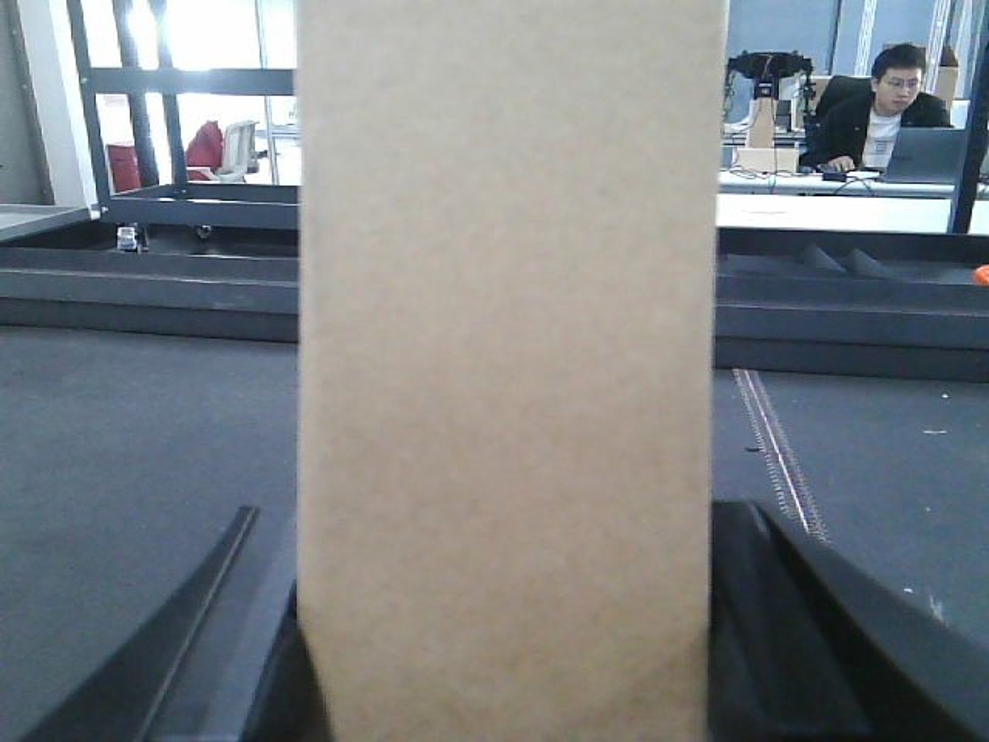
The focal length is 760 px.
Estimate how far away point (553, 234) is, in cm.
8.6
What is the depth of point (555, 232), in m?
0.086
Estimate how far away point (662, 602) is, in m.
0.087
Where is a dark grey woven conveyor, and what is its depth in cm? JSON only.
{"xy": [141, 435], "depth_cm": 77.2}
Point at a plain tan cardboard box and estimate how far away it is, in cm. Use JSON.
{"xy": [510, 309], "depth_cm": 8.7}
